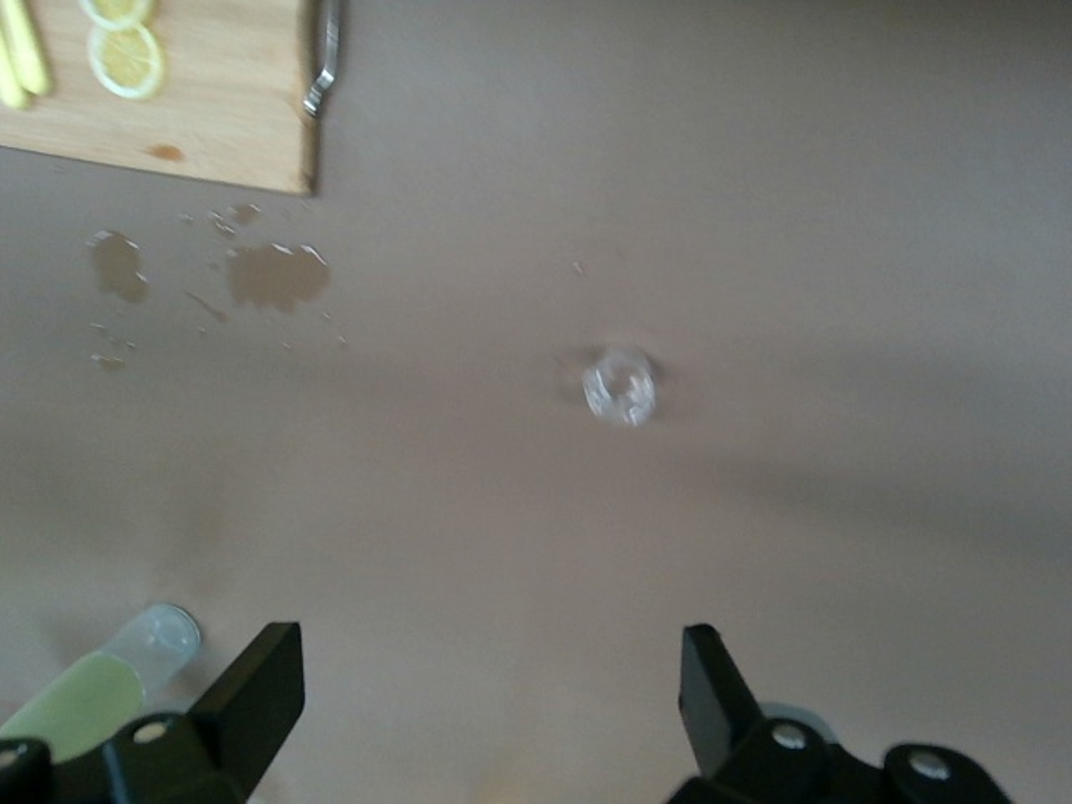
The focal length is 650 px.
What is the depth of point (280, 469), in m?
0.611
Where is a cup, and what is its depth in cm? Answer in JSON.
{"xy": [622, 386], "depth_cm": 52.6}
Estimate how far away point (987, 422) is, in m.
0.482
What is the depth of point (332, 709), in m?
0.688
